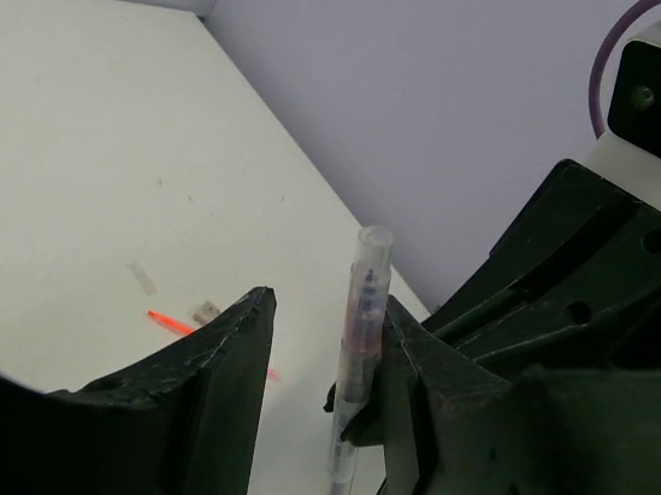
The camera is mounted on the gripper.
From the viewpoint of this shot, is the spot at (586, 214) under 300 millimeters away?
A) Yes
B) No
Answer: A
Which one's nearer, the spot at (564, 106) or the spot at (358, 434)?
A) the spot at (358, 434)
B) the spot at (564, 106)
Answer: A
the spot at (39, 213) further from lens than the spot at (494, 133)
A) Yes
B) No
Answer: B
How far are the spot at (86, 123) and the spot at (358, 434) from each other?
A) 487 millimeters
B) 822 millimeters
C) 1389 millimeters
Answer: A
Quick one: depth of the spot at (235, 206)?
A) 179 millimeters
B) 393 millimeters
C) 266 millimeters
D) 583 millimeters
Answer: D
